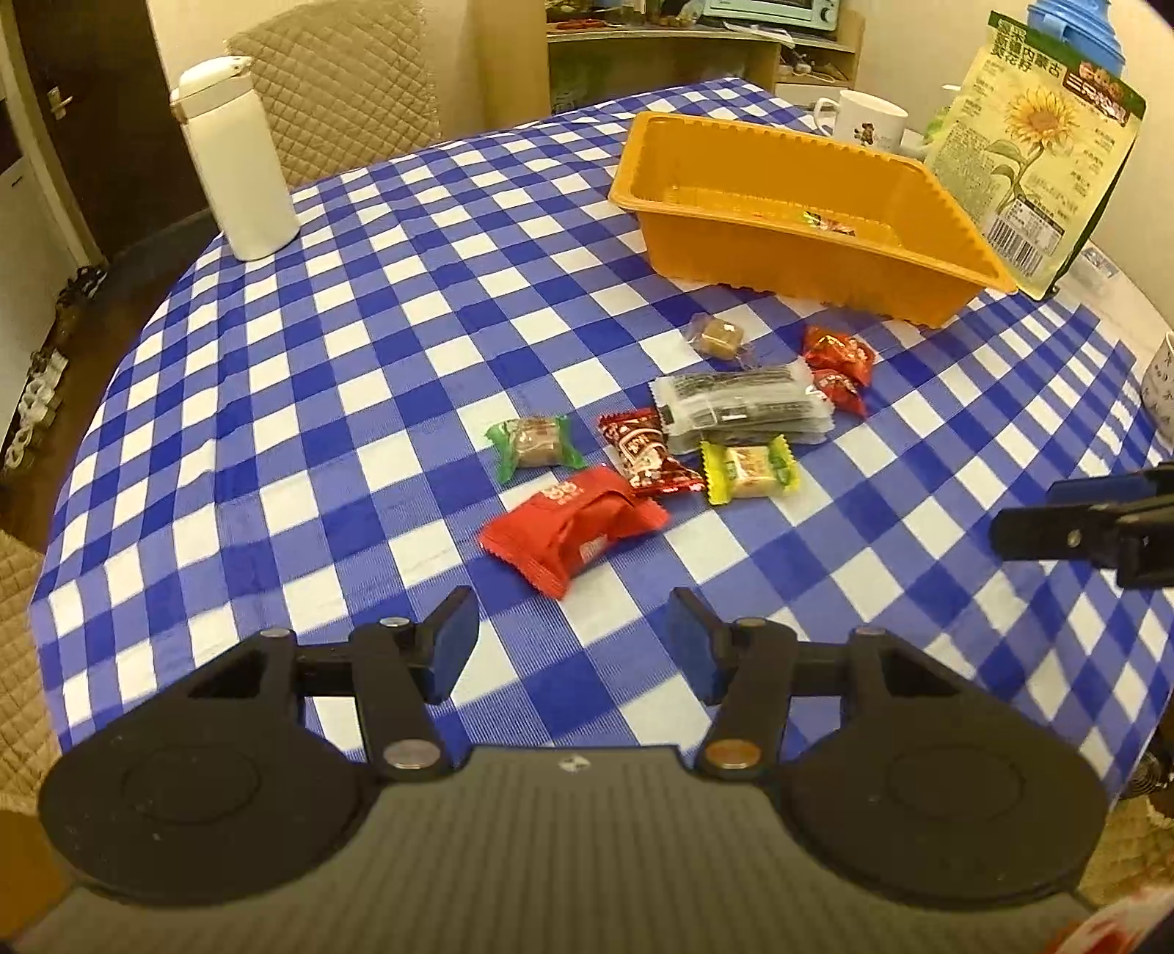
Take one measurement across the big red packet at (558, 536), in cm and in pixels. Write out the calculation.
Actual size ≈ 5.9 cm
Edge pixels: (513, 568), (629, 488)
Size in pixels = √((629 − 513)² + (568 − 488)²) = 141 px
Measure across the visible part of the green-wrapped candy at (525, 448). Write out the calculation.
Actual size ≈ 3.6 cm
Edge pixels: (496, 456), (569, 437)
Size in pixels = √((569 − 496)² + (456 − 437)²) = 75 px
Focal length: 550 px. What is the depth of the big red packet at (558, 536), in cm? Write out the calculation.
Depth = focal length × actual size / size in pixels = 550 × 5.9 / 141 = 23.0 cm
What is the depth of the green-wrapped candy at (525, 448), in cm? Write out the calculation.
Depth = focal length × actual size / size in pixels = 550 × 3.6 / 75 = 26.4 cm
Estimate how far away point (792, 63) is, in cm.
105.2
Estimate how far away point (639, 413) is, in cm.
26.5
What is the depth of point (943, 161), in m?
0.402
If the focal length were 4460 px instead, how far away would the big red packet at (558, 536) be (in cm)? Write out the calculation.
Depth = focal length × actual size / size in pixels = 4460 × 5.9 / 141 = 186.6 cm
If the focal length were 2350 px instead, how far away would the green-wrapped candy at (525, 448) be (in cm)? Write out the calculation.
Depth = focal length × actual size / size in pixels = 2350 × 3.6 / 75 = 112.8 cm
